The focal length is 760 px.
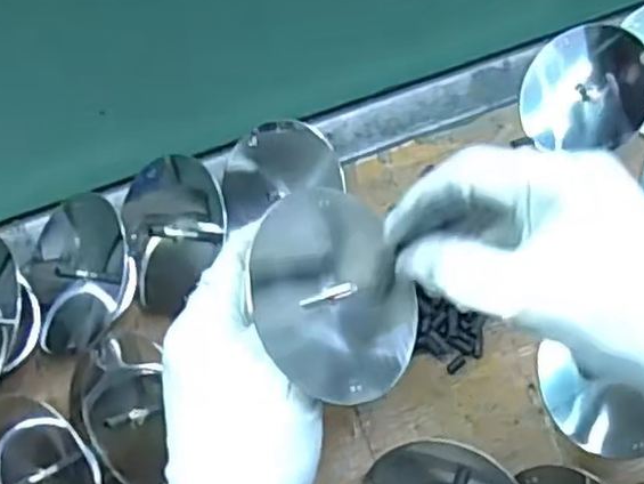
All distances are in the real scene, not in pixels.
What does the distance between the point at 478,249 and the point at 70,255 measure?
0.248 metres

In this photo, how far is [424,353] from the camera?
0.416m

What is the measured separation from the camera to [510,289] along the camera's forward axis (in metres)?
0.277

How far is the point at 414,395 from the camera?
411 mm

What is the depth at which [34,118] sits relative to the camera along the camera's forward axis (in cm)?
49.0

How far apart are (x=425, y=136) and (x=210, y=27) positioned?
174 mm

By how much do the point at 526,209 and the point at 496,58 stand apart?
250 mm

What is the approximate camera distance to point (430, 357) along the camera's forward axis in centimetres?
41.5

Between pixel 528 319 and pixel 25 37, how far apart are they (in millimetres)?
380

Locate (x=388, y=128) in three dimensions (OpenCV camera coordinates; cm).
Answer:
(4.1, -7.1, 47.2)

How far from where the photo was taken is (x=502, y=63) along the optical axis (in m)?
0.490

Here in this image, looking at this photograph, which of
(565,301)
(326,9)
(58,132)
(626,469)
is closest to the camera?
(565,301)

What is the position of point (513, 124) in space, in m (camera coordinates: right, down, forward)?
(0.121, -0.074, 0.473)

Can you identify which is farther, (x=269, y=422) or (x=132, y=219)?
(x=132, y=219)

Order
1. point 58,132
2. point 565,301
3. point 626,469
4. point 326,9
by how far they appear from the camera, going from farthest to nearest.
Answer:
point 326,9, point 58,132, point 626,469, point 565,301

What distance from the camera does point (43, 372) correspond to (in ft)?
1.371

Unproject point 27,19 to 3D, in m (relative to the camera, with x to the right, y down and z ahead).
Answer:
(-0.187, -0.142, 0.501)

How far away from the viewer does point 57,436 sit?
15.29 inches

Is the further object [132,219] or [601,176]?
[132,219]

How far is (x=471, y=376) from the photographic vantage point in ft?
1.361

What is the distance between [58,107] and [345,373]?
0.957 feet

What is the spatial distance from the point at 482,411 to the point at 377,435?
5.7 cm

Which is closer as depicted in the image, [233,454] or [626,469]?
[233,454]
